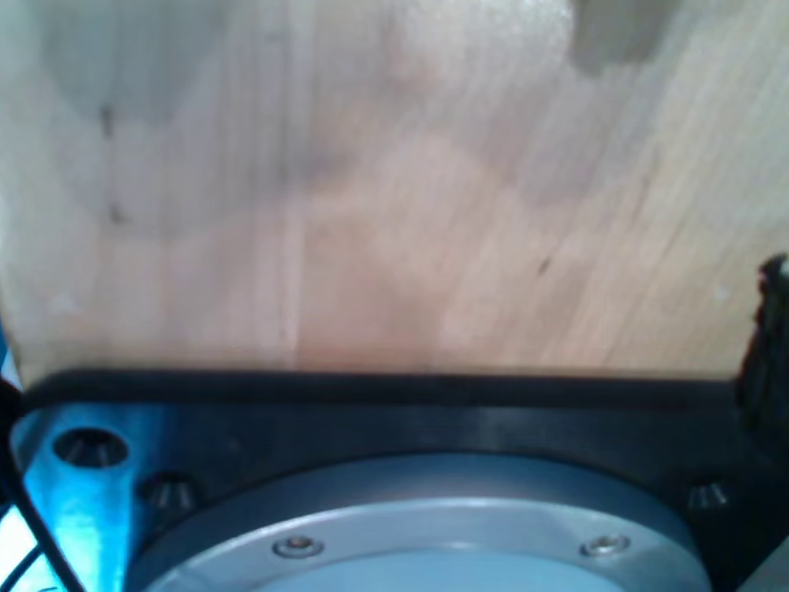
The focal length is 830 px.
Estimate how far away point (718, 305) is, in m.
0.13
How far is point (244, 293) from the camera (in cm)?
12.0
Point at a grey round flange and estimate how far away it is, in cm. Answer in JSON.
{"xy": [440, 506], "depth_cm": 13.4}
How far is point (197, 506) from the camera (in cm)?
14.5
